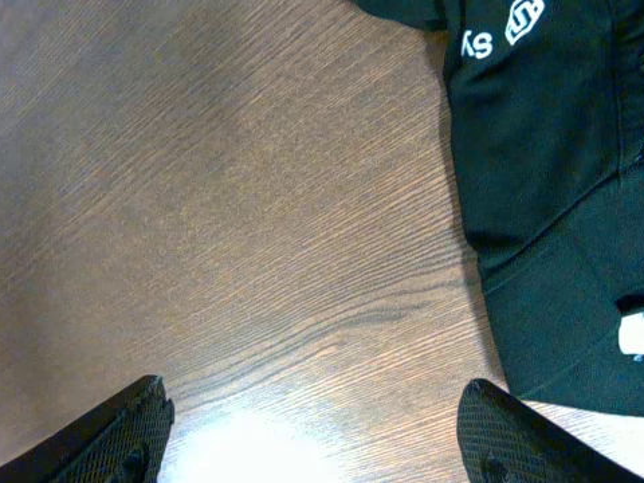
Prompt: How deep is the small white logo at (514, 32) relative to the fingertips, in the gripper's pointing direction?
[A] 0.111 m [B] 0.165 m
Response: [B] 0.165 m

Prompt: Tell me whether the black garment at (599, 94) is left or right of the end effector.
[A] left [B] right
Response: [B] right

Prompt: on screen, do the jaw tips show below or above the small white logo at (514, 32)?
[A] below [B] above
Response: [A] below

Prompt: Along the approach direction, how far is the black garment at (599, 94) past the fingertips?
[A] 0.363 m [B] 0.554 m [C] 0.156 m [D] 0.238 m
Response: [C] 0.156 m

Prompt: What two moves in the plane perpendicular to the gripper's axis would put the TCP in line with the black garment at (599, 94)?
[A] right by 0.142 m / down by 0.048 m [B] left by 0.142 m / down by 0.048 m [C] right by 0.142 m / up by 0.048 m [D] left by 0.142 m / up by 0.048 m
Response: [C] right by 0.142 m / up by 0.048 m

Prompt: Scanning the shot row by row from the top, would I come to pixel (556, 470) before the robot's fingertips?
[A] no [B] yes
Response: [A] no

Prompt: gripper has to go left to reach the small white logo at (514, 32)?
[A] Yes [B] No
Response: [B] No

